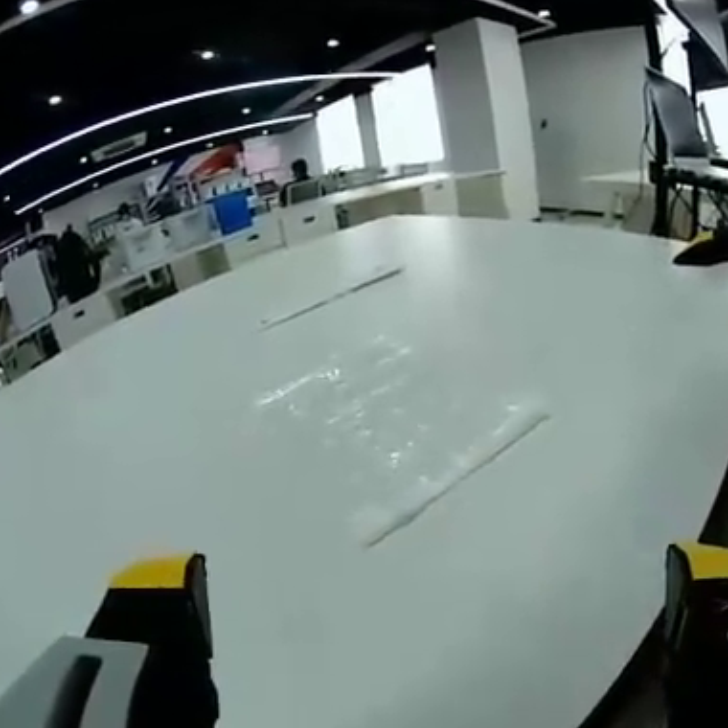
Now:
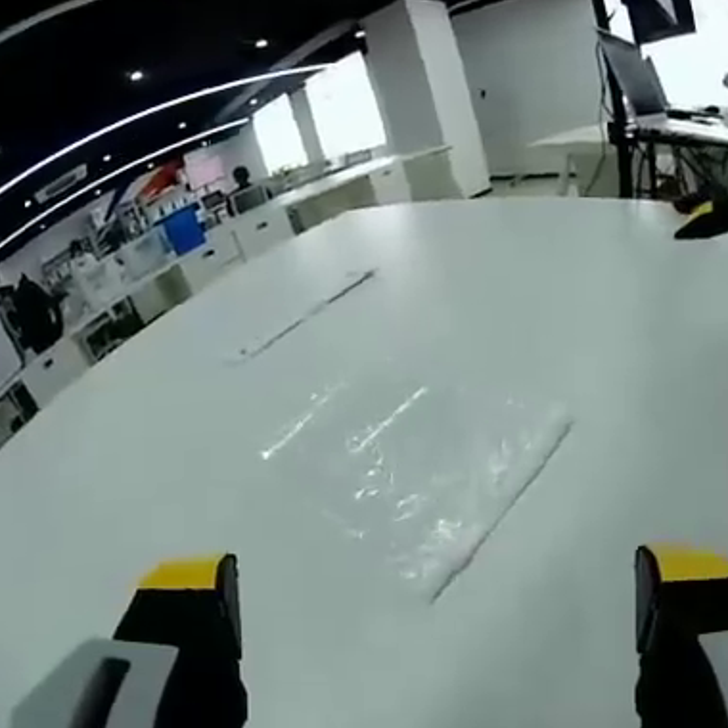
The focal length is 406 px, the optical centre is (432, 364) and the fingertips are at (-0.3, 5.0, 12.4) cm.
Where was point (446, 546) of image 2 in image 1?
[401, 501]
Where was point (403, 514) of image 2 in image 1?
[371, 470]
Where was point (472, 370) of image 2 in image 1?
[467, 361]
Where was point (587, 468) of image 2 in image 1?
[551, 456]
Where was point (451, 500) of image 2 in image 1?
[416, 464]
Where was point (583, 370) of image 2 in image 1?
[569, 374]
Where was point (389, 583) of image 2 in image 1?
[344, 528]
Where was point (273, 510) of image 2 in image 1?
[254, 455]
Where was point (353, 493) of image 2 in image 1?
[330, 448]
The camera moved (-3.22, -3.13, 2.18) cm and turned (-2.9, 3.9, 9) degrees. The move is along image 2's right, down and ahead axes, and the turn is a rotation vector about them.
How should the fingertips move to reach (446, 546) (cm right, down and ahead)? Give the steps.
In image 1: (401, 501)
Lens distortion: too large to triangulate
Estimated depth ~ 23.0 cm
Right of the camera ~ 0.8 cm
Down from the camera ~ 11.1 cm
From the fingertips = (right, down, depth) - fingertips = (0.8, 11.1, 23.0) - (-0.3, 5.0, 12.4) = (1.1, 6.1, 10.6) cm
Between the fingers? no
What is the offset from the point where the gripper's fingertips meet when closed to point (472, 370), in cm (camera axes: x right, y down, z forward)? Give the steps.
In image 1: (467, 361)
Lens distortion: small
With the camera's turn undone = (467, 361) rotated by (2.9, -3.9, -9) degrees = (437, 337)
Parallax in x = 437 - 472 = -35 px
Pixels from centre = 437 - 432 = 5 px
Depth = (focal length * move right - pixels from centre * move ahead) / parallax = (406 * (-3.22) - 5 * 2.18) / (-35) = (-1307.32 - 10.9) / (-35) = -1318.22 / (-35) = 37.7 cm
Right of the camera = (x - centre x) * depth / focal length = (472 - 432) * 37.7 / 406 = 3.7 cm
Down from the camera = (y - centre y) * depth / focal length = (370 - 364) * 37.7 / 406 = 0.6 cm
From the fingertips = (right, down, depth) - fingertips = (3.7, 0.6, 37.7) - (-0.3, 5.0, 12.4) = (4.0, -4.4, 25.3) cm
Between the fingers? no
